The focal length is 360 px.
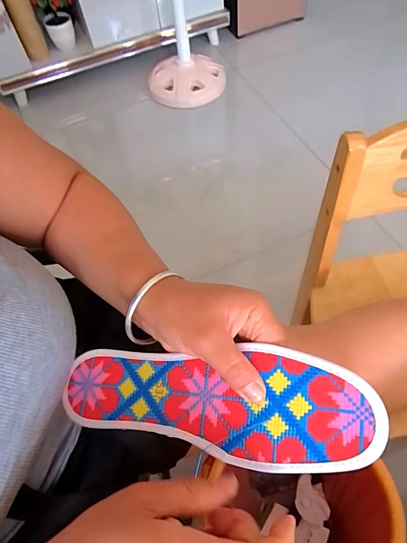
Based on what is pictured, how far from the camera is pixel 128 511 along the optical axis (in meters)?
0.179

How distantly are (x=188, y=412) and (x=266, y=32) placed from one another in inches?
68.89

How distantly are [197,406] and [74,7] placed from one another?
1.486 m

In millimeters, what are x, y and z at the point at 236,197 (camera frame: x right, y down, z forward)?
(144, -296, 1593)

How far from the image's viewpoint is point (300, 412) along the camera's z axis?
22.7 cm

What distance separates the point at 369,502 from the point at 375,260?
37.1 centimetres

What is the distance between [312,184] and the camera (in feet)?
4.483

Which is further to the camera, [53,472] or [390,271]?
[390,271]

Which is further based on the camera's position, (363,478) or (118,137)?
(118,137)

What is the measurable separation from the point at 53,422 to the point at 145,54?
1436mm

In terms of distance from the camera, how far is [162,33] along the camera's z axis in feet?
4.655

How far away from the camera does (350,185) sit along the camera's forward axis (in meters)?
0.452

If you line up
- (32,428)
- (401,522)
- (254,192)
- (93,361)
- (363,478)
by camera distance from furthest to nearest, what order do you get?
(254,192) > (363,478) > (401,522) > (93,361) > (32,428)

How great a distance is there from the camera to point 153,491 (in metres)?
0.193

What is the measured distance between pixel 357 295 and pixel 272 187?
97.5 cm

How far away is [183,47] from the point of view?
140.9cm

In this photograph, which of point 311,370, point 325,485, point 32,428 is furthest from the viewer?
point 325,485

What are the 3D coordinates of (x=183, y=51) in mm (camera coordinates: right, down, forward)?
(-64, -744, 1414)

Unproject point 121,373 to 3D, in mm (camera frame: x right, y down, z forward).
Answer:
(-68, 86, 297)

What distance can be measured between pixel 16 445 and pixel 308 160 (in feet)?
4.254

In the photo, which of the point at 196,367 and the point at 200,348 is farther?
the point at 196,367

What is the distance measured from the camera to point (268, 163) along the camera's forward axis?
4.771 feet

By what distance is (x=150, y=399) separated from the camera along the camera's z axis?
0.277 meters
